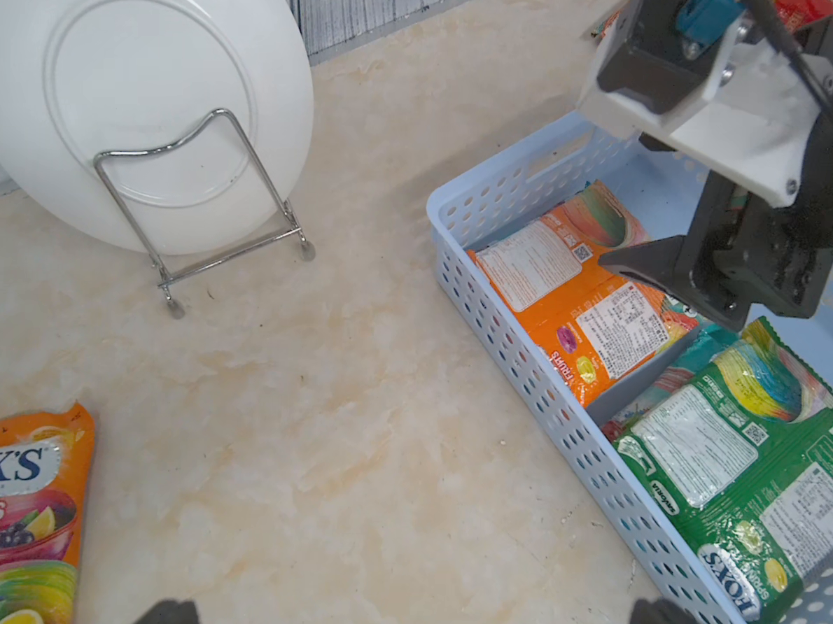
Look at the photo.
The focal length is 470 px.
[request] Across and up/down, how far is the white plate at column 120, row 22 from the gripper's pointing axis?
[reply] left 15.0 cm, then up 12.0 cm
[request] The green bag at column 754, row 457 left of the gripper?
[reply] nope
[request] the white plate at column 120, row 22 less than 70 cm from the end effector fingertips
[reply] yep
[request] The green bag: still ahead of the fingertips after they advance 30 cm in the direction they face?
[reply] nope
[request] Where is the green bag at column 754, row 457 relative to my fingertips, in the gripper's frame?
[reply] right 22.0 cm, then down 10.1 cm, then forward 16.9 cm
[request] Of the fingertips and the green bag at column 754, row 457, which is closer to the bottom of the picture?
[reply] the fingertips
